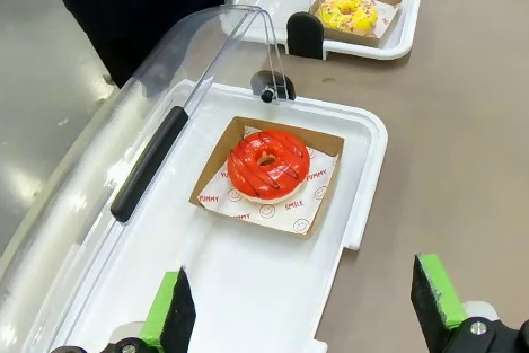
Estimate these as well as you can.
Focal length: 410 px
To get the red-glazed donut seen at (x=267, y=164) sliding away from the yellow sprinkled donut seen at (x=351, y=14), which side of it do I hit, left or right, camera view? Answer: right
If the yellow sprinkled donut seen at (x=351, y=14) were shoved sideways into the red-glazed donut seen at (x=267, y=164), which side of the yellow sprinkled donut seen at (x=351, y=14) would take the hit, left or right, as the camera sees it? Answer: left
